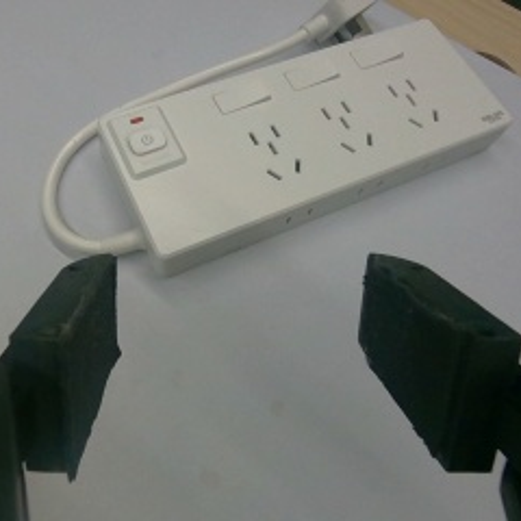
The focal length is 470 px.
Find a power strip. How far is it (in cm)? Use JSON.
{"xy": [263, 148], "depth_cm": 23.9}
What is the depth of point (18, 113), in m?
0.268
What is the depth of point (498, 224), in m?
0.260
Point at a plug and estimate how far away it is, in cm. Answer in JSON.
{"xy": [333, 22], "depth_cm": 27.9}
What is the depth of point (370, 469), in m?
0.207
